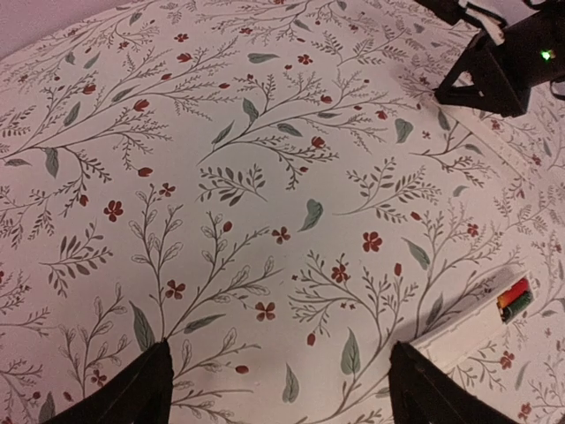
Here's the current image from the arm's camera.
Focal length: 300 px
From the surface at [274, 71], how far is the surface at [28, 284], in centimetres? A rough figure will do.

29

Of the two, the surface at [111, 224] and the surface at [197, 399], which one is farther back?

surface at [111, 224]

How far away does the surface at [293, 180] sit from the point where this was shot, in centimetres? A rough figure will do.

23

